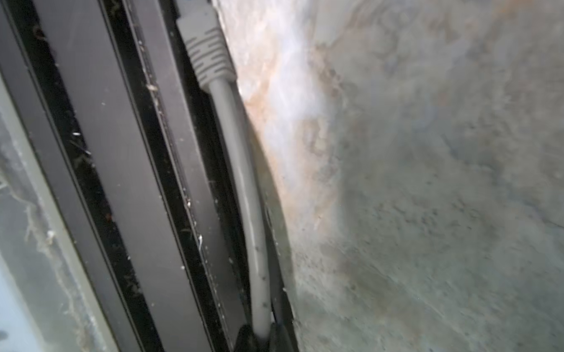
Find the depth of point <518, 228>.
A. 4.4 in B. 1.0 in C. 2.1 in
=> A.
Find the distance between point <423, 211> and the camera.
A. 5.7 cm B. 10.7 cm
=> B.
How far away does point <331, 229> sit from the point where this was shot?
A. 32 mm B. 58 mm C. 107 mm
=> C.
